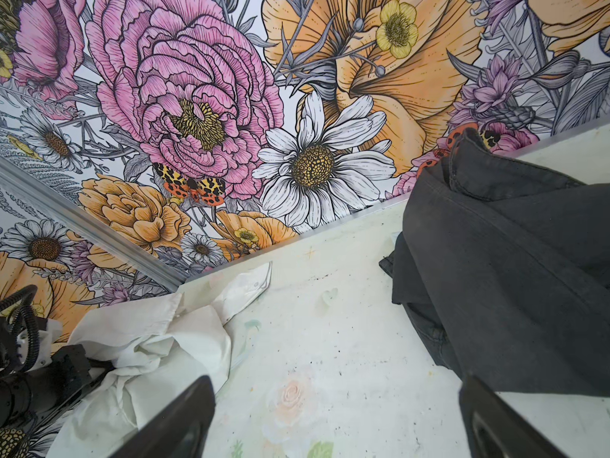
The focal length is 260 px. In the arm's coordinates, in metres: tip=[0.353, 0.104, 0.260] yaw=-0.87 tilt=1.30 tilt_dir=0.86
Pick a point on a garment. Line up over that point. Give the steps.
Garment: at (551, 258)
Going straight down, the gripper lands: below the image
Offset right in the image: about 0.139 m
Offset up in the image: about 0.124 m
Image right, in the arm's axes = (cos(yaw), sin(yaw)) = (cos(-0.87), sin(-0.87)) = (0.645, -0.764)
Image up, in the arm's axes = (-sin(yaw), cos(yaw)) = (0.764, 0.645)
Move = offset right * image right + offset up * image up = 0.139 * (0.645, -0.764) + 0.124 * (0.764, 0.645) = (0.184, -0.026) m
Goal = tip + move = (0.353, 0.104) + (0.184, -0.026) = (0.537, 0.078) m
Length of the move = sqrt(0.184^2 + (-0.026)^2) = 0.186 m
Already lined up (within 0.02 m)? 0.186 >= 0.02, so no
